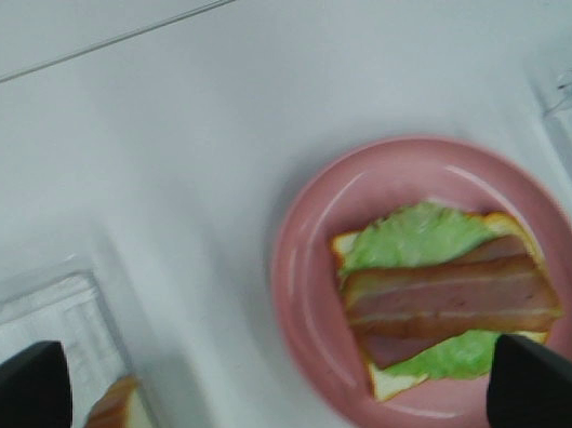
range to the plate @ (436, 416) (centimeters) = 35.1
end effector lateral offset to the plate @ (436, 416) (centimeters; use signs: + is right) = 10.6
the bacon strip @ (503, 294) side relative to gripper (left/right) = right
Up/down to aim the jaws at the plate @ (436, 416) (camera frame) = down
